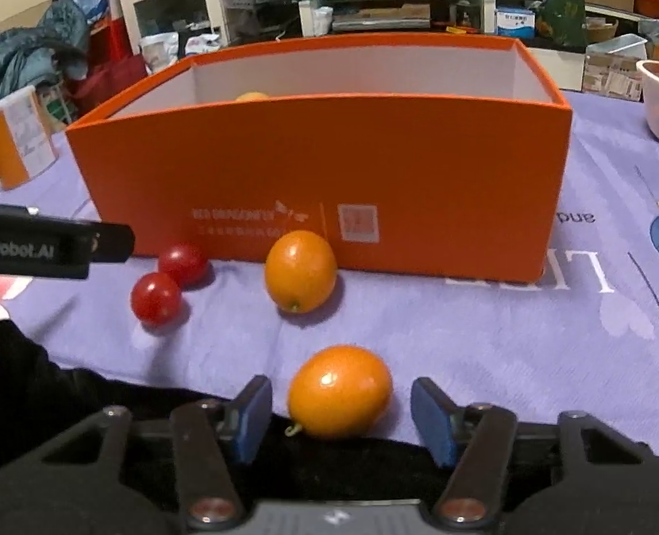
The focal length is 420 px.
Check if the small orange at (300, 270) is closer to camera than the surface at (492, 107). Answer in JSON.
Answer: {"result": false}
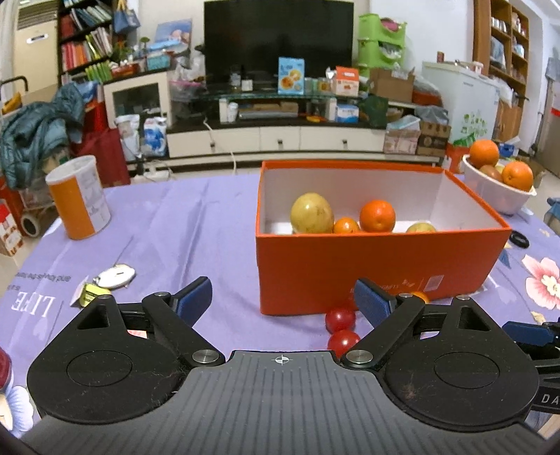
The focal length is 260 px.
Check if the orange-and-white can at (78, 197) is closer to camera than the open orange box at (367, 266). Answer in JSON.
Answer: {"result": false}
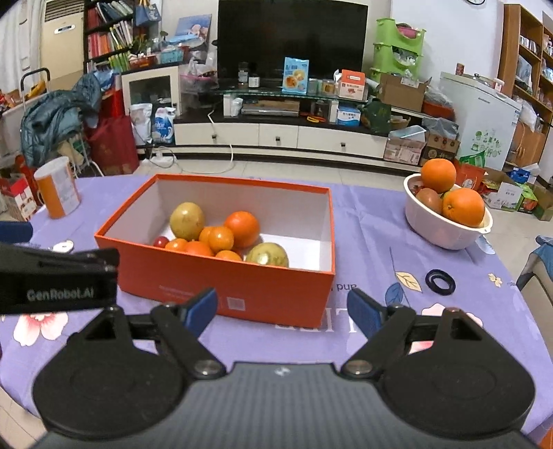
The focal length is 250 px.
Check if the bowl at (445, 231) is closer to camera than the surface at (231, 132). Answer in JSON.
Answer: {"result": true}
